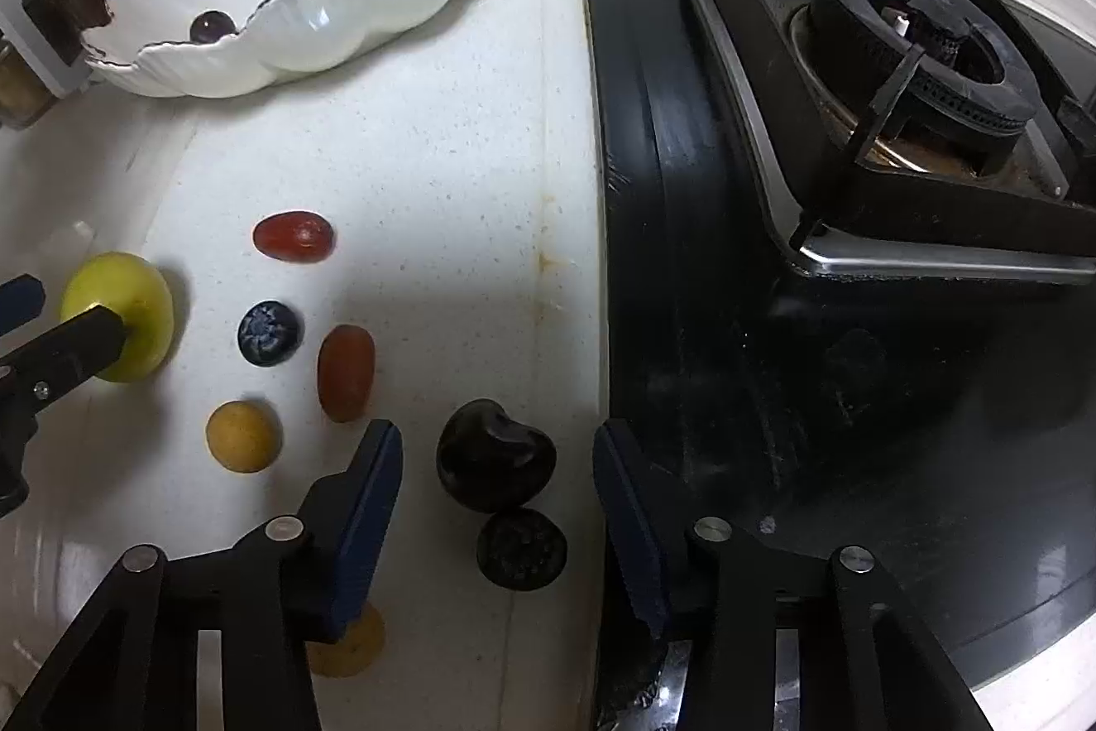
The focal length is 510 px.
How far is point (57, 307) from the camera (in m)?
0.194
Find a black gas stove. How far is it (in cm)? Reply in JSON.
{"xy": [878, 227], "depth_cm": 11.6}
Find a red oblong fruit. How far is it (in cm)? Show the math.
Position in the image: (294, 234)
Opposite edges: (294, 211), (294, 262)
Apparent span = 262 - 211 = 51 px
Real span: about 1.8 cm
Depth = focal length * real span / apparent span = 510 * 1.8 / 51 = 18.0 cm
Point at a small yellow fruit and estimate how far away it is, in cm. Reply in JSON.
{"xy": [124, 282], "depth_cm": 14.1}
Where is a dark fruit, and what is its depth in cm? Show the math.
Position in the image: (491, 462)
Opposite edges: (443, 430), (538, 492)
Apparent span = sqrt((538 - 443)^2 + (492 - 430)^2) = 113 px
Real span: about 2.8 cm
Depth = focal length * real span / apparent span = 510 * 2.8 / 113 = 12.6 cm
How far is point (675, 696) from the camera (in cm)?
9.3
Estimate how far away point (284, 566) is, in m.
0.067
